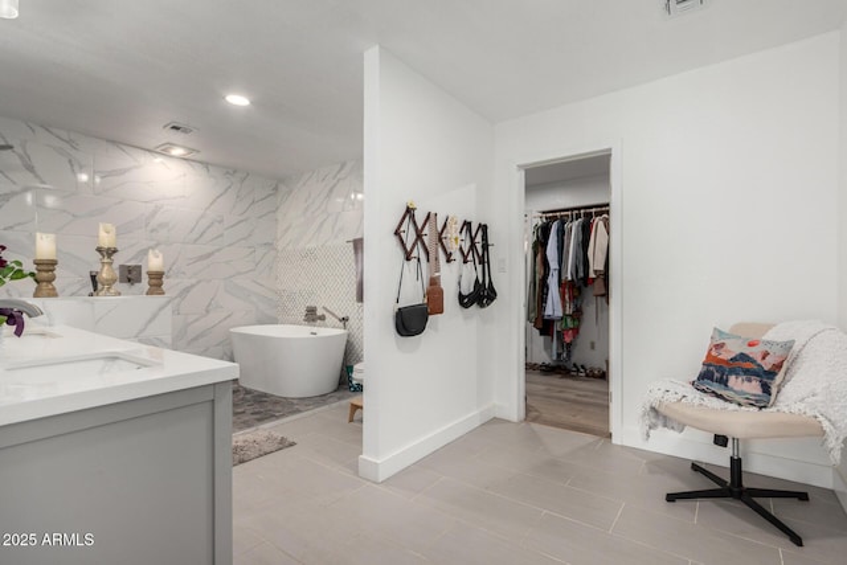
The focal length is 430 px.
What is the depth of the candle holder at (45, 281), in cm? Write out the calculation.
Opposite edges: (45, 259), (45, 297)
True span ~ 21.3 cm
Apparent span = 297 - 259 = 38 px
Depth = focal length * true span / apparent span = 430 * 21.3 / 38 = 241.0 cm
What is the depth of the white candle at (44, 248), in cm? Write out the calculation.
Opposite edges: (46, 233), (46, 260)
True span ~ 14.8 cm
Apparent span = 260 - 233 = 27 px
Depth = focal length * true span / apparent span = 430 * 14.8 / 27 = 235.7 cm
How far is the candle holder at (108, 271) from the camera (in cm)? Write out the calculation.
Opposite edges: (107, 247), (107, 296)
True span ~ 31.3 cm
Apparent span = 296 - 247 = 49 px
Depth = focal length * true span / apparent span = 430 * 31.3 / 49 = 274.7 cm
